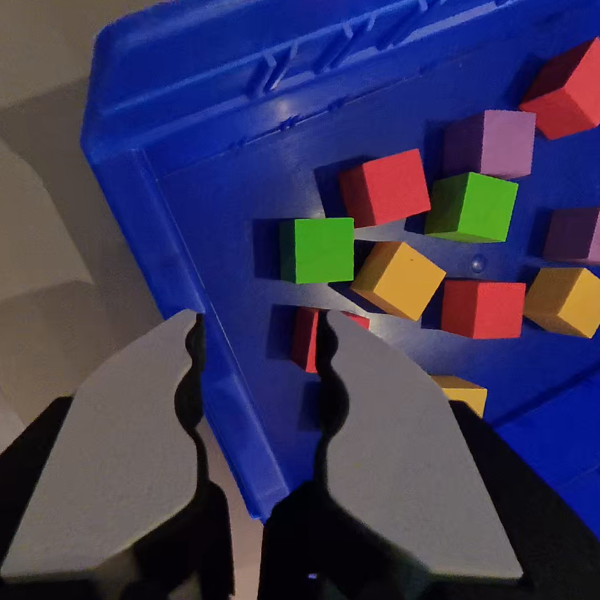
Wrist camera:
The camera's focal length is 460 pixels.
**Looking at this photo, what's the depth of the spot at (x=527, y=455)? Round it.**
About 0.23 meters.

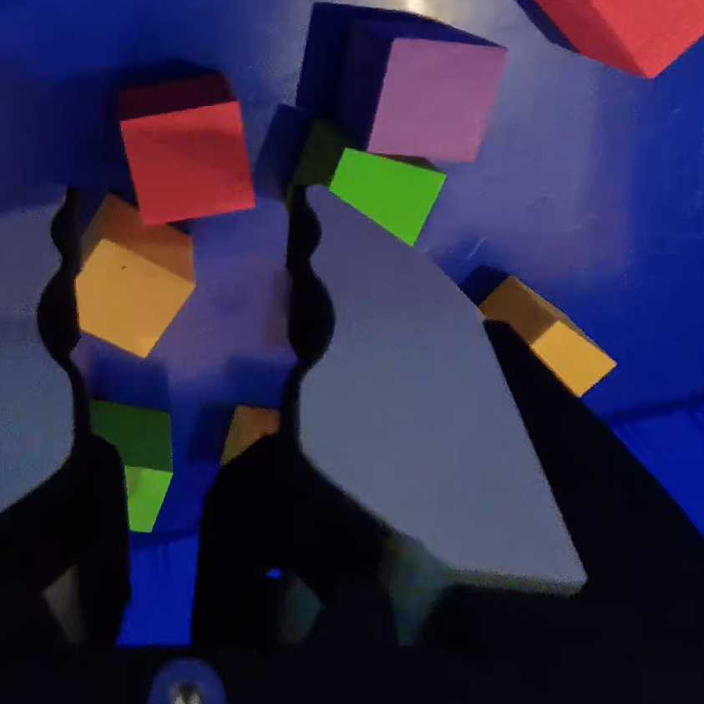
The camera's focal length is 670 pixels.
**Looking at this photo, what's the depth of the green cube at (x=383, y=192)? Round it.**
About 0.15 meters.

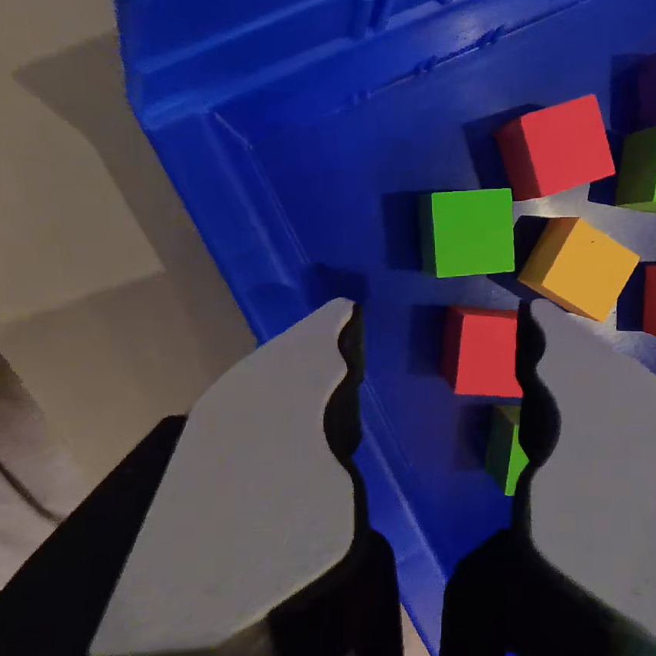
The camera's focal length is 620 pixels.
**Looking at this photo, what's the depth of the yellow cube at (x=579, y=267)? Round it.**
About 0.18 meters.

